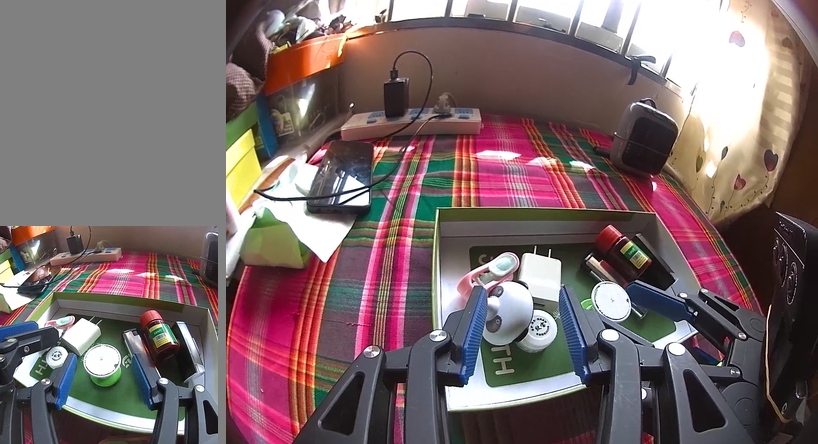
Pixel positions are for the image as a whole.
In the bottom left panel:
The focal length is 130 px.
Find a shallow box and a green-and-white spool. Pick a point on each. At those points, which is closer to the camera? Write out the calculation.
Shallow box: pixel (116, 300), depth ≈ 17.4 cm
Green-and-white spool: pixel (102, 364), depth ≈ 10.8 cm
Depths: 10.8 < 17.4
Closer to the camera: green-and-white spool
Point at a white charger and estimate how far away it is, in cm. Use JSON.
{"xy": [82, 335], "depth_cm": 14.9}
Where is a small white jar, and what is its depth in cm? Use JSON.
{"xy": [57, 355], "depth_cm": 13.5}
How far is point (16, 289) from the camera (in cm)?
26.5
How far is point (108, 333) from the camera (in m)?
0.171
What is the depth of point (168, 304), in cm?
15.0
